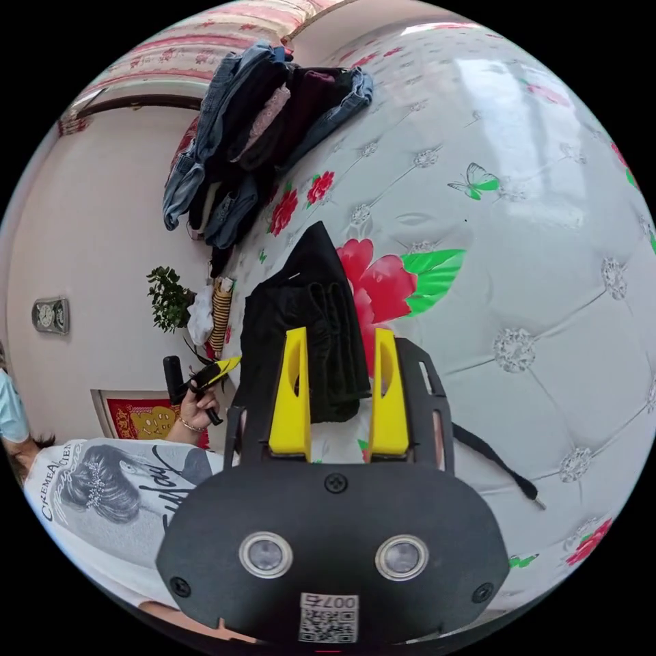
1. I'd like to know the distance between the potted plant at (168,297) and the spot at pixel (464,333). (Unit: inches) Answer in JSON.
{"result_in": 47.8}
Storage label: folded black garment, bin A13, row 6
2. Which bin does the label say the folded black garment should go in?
The label says it should go in bin A13.
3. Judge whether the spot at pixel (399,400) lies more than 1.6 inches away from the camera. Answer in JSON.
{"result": true}
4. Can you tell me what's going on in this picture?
A black and yellow gripper is held over a folded black garment on a pale, flower-patterned surface, with a stack of folded clothes, a plant and a person holding another yellow-tipped device nearby.
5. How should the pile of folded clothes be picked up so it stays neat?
Support the pile from underneath and keep it level so the folded clothes don't slide apart.
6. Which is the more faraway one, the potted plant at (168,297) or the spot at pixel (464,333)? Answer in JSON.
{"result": "potted plant at (168,297)"}
